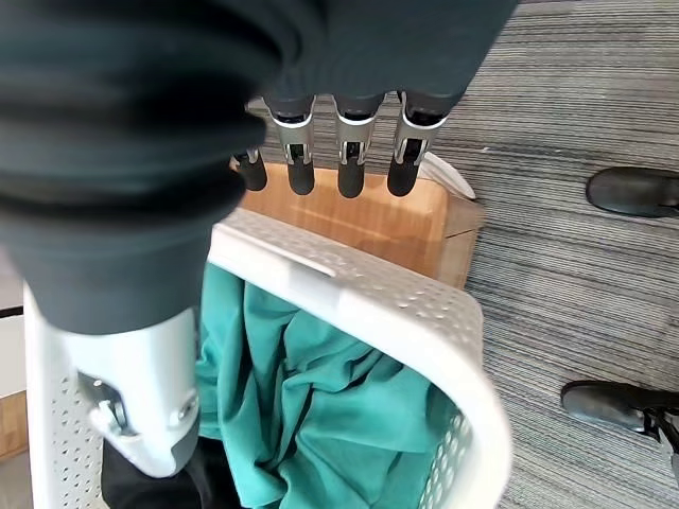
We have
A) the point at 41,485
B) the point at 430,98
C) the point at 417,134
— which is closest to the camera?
the point at 430,98

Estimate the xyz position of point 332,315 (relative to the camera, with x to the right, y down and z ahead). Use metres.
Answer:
(0.003, 0.015, 0.108)

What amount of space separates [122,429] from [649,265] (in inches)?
25.87

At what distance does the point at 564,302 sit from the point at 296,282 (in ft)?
1.887

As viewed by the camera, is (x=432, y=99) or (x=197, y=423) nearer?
(x=197, y=423)

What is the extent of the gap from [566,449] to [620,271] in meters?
0.303

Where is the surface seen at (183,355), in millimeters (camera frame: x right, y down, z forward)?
(-25, 16, 61)

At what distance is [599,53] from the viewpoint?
18.49 inches

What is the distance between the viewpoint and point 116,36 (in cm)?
3.6

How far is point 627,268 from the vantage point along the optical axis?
19.30 inches

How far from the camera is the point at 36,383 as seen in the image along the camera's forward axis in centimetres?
21.3

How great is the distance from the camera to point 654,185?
45.0 centimetres

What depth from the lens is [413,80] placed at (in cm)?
7.4

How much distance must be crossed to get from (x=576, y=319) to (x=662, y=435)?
186 mm

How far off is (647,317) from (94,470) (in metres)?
0.703

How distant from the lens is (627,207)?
465 mm

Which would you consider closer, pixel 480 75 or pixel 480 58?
pixel 480 58

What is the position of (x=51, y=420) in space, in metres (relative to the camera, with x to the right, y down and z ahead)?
(-0.185, 0.103, 0.228)

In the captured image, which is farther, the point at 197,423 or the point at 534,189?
the point at 534,189

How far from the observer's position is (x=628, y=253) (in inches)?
19.20

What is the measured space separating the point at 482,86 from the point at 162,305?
0.647 m

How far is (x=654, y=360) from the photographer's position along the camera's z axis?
0.487 metres

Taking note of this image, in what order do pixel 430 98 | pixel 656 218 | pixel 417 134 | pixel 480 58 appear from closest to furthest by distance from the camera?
1. pixel 480 58
2. pixel 430 98
3. pixel 417 134
4. pixel 656 218
